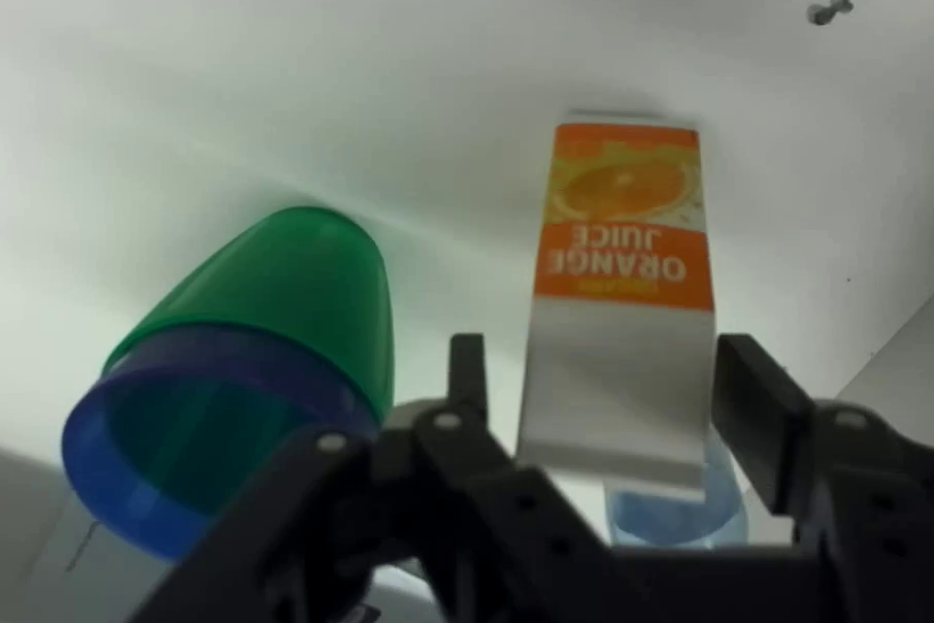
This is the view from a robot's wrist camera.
To fit around the boxy orange juice carton, the fingers should spread 1.5 in.
Looking through the camera, the boxy orange juice carton is about 6.2 in away.
